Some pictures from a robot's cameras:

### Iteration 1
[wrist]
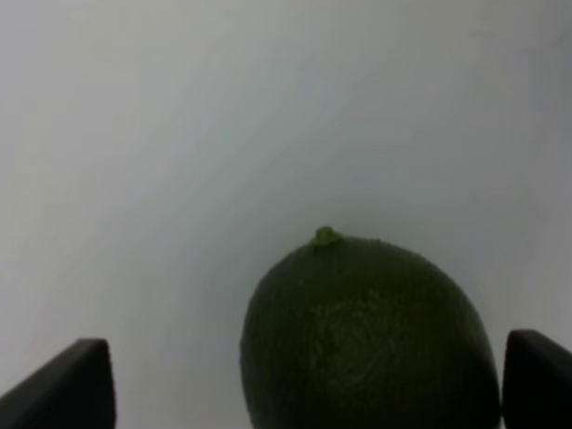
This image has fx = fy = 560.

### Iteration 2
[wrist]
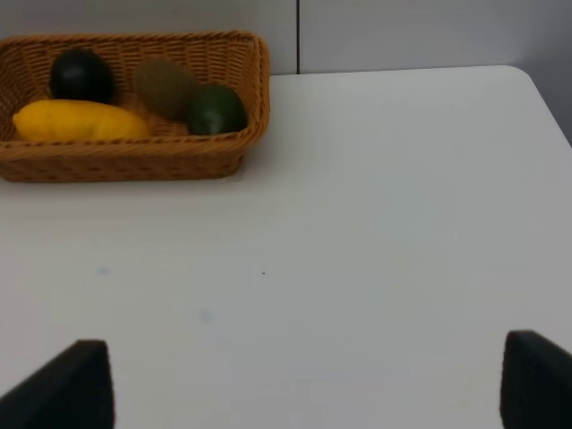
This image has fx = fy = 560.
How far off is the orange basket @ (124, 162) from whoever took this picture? I'd estimate 48.5 centimeters.
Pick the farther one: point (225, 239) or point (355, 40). Farther: point (355, 40)
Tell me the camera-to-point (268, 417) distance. Approximately 35.5 centimeters.
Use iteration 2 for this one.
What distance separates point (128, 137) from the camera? 49.4 centimeters or so.
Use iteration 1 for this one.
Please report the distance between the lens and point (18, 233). About 15.6 centimeters from the camera.
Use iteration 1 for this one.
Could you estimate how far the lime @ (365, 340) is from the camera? Around 10.2 centimeters.
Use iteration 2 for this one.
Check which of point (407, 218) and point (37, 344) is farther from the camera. Looks like point (407, 218).
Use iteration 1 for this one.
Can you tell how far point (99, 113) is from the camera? Roughly 15.0 centimeters from the viewpoint.
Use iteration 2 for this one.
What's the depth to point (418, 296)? Its depth is about 41.7 centimeters.
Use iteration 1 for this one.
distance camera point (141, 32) Close to 14.6 centimeters.
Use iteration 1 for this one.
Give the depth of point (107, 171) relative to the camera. Roughly 15.4 centimeters from the viewpoint.
